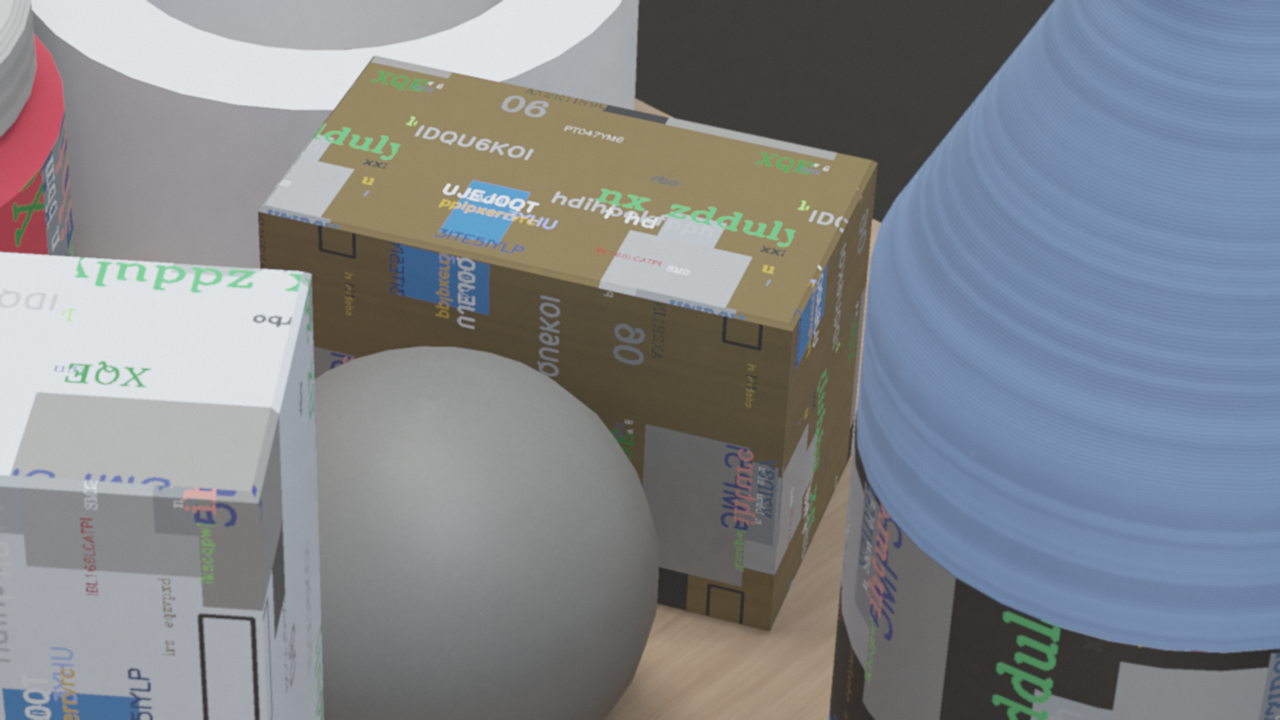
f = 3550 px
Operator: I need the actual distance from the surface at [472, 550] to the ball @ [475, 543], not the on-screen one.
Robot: Roughly 0.1 cm.
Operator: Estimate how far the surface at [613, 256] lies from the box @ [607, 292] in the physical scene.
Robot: Roughly 0.8 cm.
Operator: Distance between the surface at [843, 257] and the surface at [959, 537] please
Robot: Roughly 18.2 cm.
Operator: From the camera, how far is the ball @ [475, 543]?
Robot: Roughly 49.2 cm.
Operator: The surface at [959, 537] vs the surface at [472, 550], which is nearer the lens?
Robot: The surface at [959, 537].
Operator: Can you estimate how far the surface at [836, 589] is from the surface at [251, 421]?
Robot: Roughly 22.9 cm.
